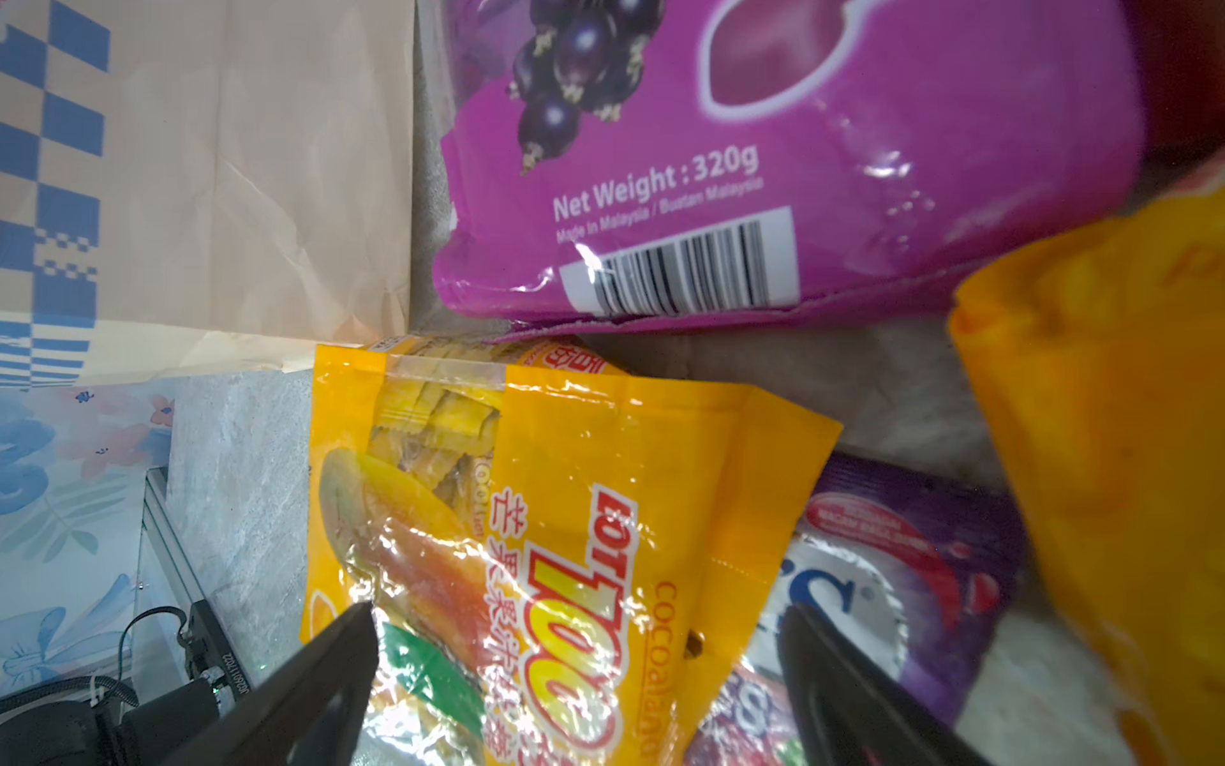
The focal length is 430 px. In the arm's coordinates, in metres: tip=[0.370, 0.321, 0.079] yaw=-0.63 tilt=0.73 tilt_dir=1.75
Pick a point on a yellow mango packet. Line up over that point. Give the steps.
Yellow mango packet: pixel (563, 505)
Spot straight below the gripper: (606, 612)
Offset right in the picture ≈ -0.011 m
Offset up in the picture ≈ 0.023 m
Picture right, in the arm's axes = (cos(yaw), sin(yaw)) = (cos(-0.63), sin(-0.63)) = (0.808, -0.589)
Picture up, in the arm's axes = (-sin(yaw), cos(yaw)) = (0.589, 0.808)
Move = offset right × picture right + offset up × picture up = -0.011 × (0.808, -0.589) + 0.023 × (0.589, 0.808) = (0.005, 0.025) m
New position = tip + move = (0.370, 0.321) + (0.005, 0.025) = (0.375, 0.346) m
Length of the move = √(0.005² + 0.025²) = 0.025 m
Lined up before the move (within 0.02 m)? 0.025 ≥ 0.02, so no
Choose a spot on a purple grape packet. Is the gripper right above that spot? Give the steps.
Purple grape packet: pixel (783, 151)
Spot straight below the gripper: (606, 612)
Offset right in the picture ≈ 0.039 m
Offset up in the picture ≈ 0.089 m
Picture right, in the arm's axes = (cos(yaw), sin(yaw)) = (cos(-0.63), sin(-0.63)) = (0.808, -0.589)
Picture up, in the arm's axes = (-sin(yaw), cos(yaw)) = (0.589, 0.808)
Move = offset right × picture right + offset up × picture up = 0.039 × (0.808, -0.589) + 0.089 × (0.589, 0.808) = (0.084, 0.049) m
New position = tip + move = (0.370, 0.321) + (0.084, 0.049) = (0.454, 0.370) m
Length of the move = √(0.084² + 0.049²) = 0.097 m
Lined up (within 0.02 m)? 0.097 ≥ 0.02, so no
